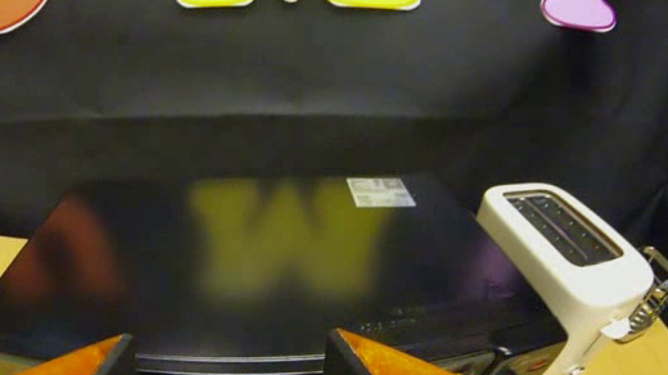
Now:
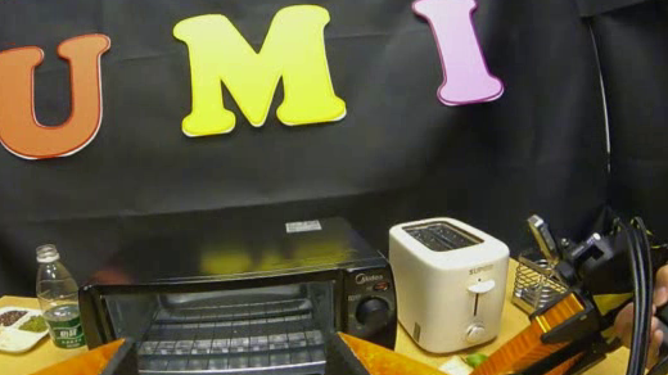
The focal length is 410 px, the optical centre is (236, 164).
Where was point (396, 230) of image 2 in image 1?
[496, 198]
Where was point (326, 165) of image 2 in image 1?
[383, 72]
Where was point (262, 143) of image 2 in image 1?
[294, 27]
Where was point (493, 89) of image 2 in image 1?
[605, 19]
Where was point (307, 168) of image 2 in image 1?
[355, 73]
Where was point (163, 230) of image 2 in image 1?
[135, 146]
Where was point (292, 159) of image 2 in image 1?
[334, 58]
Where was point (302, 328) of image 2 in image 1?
hidden
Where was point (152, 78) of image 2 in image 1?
out of view
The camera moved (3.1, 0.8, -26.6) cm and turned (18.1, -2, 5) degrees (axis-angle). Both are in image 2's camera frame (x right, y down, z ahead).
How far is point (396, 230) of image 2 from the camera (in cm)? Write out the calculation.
In image 1: (496, 198)
Lens distortion: too large to triangulate
Estimated depth: about 56.5 cm
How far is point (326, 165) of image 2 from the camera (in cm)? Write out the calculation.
In image 1: (383, 72)
Lens distortion: too large to triangulate
Estimated depth: about 79.6 cm
